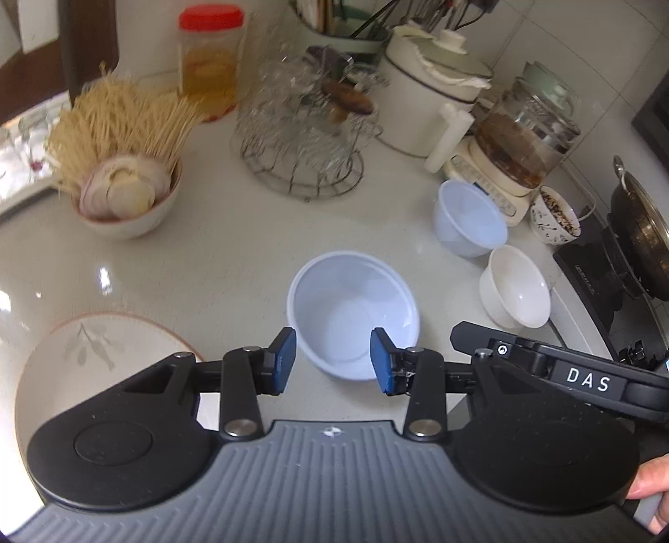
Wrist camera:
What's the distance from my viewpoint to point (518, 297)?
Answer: About 0.389 metres from the camera.
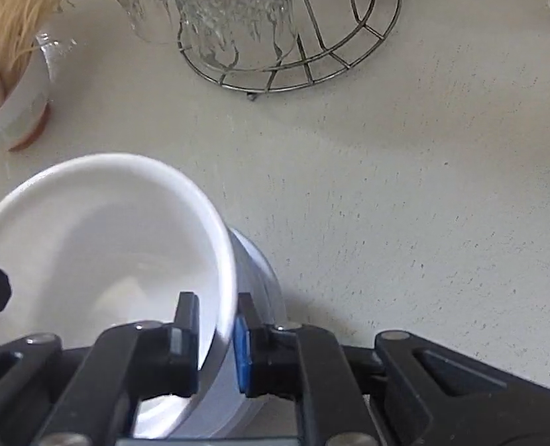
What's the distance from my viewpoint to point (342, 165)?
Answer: About 0.276 metres from the camera.
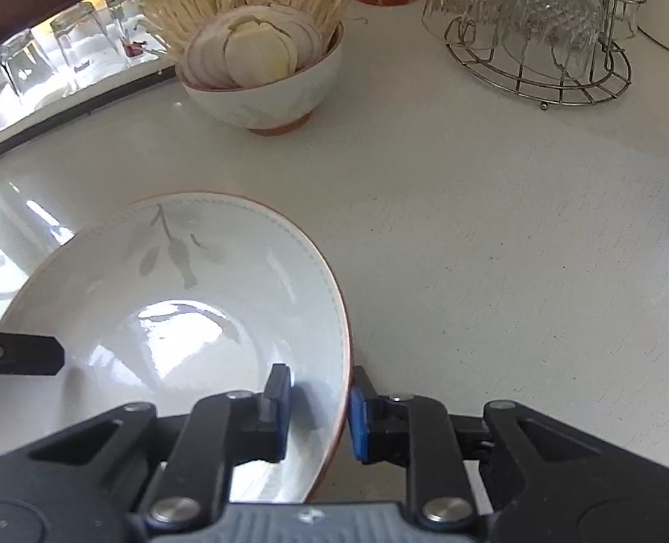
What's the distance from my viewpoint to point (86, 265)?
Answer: About 0.192 metres from the camera.
